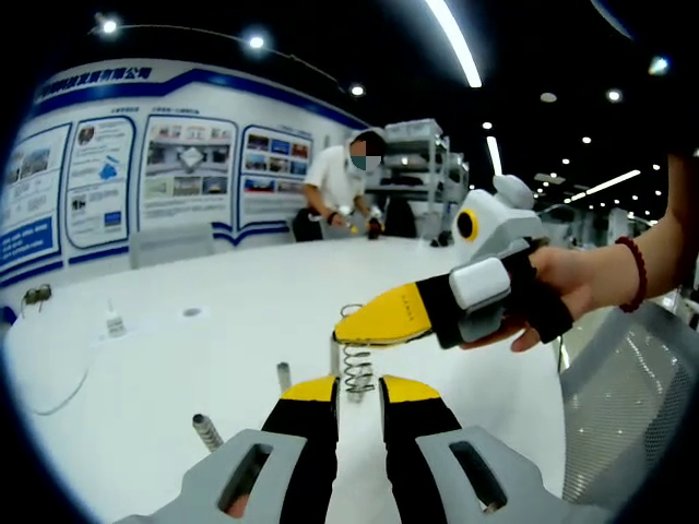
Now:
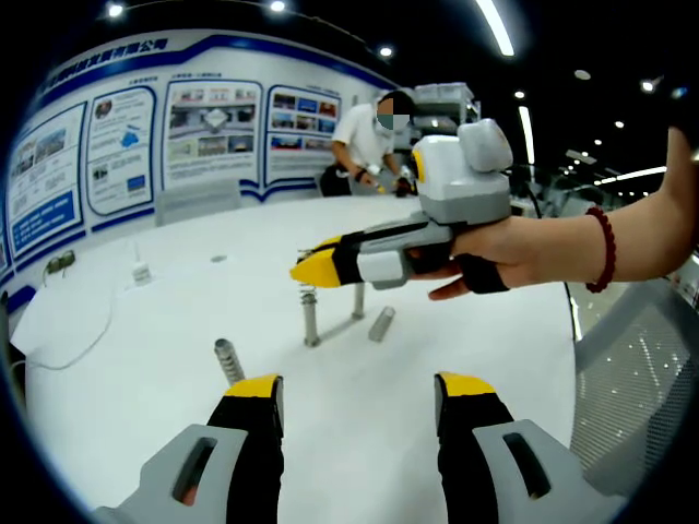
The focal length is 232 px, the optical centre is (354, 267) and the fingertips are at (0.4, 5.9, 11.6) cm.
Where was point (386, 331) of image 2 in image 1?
[365, 392]
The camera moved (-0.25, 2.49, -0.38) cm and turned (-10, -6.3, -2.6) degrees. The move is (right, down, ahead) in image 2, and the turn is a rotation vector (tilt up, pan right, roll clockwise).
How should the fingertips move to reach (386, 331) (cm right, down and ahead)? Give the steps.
In image 1: (365, 392)
Lens distortion: too large to triangulate
Estimated depth ~ 25.3 cm
Right of the camera ~ 3.6 cm
Down from the camera ~ 7.2 cm
Offset = (right, down, depth) - fingertips = (3.6, 7.2, 25.3) - (0.4, 5.9, 11.6) = (3.2, 1.3, 13.7) cm
Between the fingers? no
